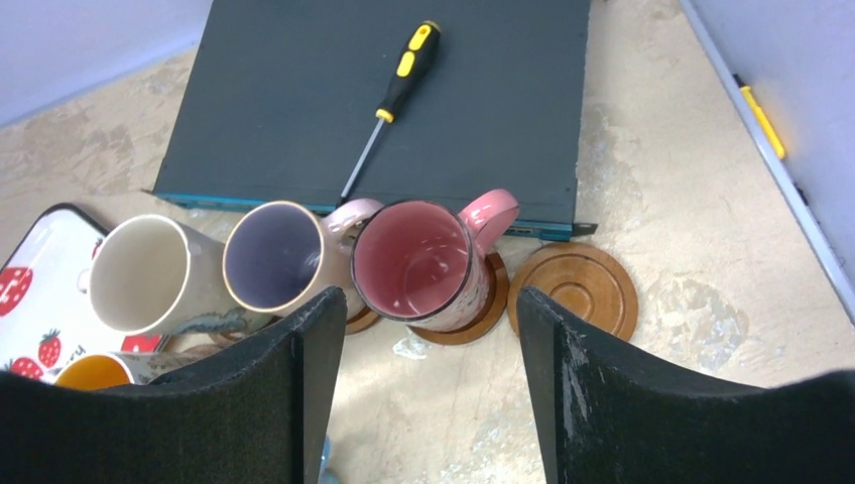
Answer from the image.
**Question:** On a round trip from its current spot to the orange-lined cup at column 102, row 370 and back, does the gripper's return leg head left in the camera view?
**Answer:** no

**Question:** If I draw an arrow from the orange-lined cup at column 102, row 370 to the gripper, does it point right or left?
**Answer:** right

